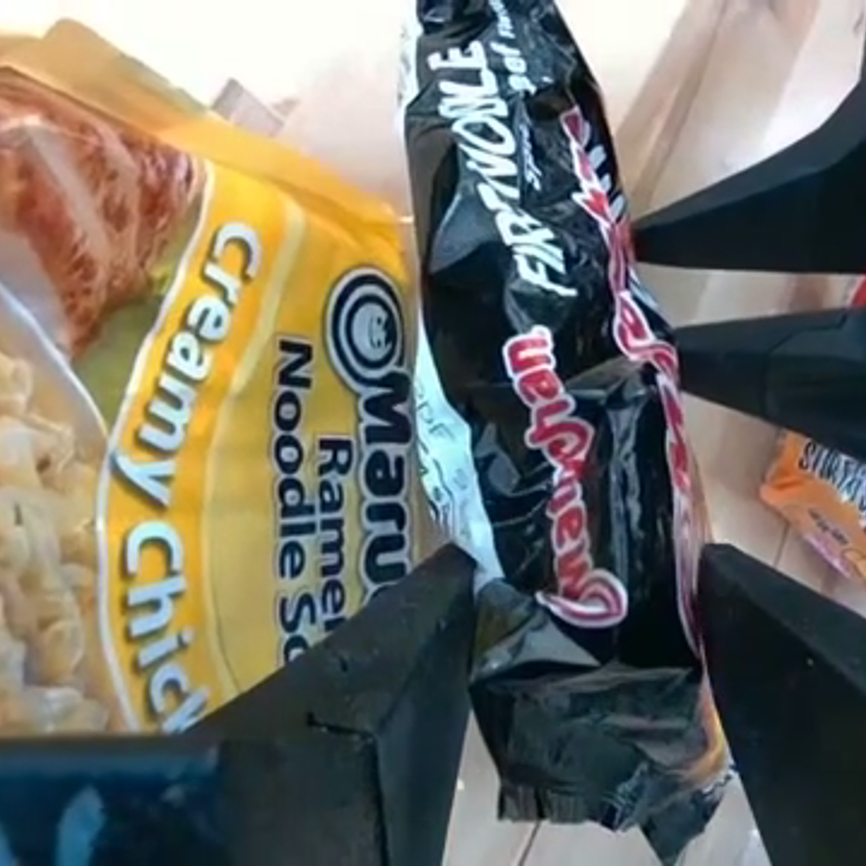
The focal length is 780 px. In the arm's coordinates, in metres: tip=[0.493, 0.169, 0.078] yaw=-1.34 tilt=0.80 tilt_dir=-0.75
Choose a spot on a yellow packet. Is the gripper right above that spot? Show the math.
Yellow packet: at (34, 434)
Spot straight below the gripper: (591, 576)
Gap right in the picture ≈ -0.065 m
Gap up in the picture ≈ 0.018 m
Picture right, in the arm's axes = (cos(yaw), sin(yaw)) = (cos(-1.34), sin(-1.34)) = (0.229, -0.973)
Picture up, in the arm's axes = (-sin(yaw), cos(yaw)) = (0.973, 0.229)
Move = gap right × picture right + gap up × picture up = -0.065 × (0.229, -0.973) + 0.018 × (0.973, 0.229) = (0.003, 0.067) m
New position = tip + move = (0.493, 0.169) + (0.003, 0.067) = (0.496, 0.236) m
Distance to move = √(0.003² + 0.067²) = 0.067 m
Lined up (within 0.02 m)? 0.067 ≥ 0.02, so no
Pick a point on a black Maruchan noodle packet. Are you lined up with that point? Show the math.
Black Maruchan noodle packet: at (549, 388)
Spot straight below the gripper: (591, 576)
Gap right in the picture ≈ -0.014 m
Gap up in the picture ≈ 0.025 m
Picture right, in the arm's axes = (cos(yaw), sin(yaw)) = (cos(-1.34), sin(-1.34)) = (0.229, -0.973)
Picture up, in the arm's axes = (-sin(yaw), cos(yaw)) = (0.973, 0.229)
Move = gap right × picture right + gap up × picture up = -0.014 × (0.229, -0.973) + 0.025 × (0.973, 0.229) = (0.021, 0.019) m
New position = tip + move = (0.493, 0.169) + (0.021, 0.019) = (0.514, 0.188) m
Distance to move = √(0.021² + 0.019²) = 0.028 m
Lined up (within 0.02 m)? 0.028 ≥ 0.02, so no
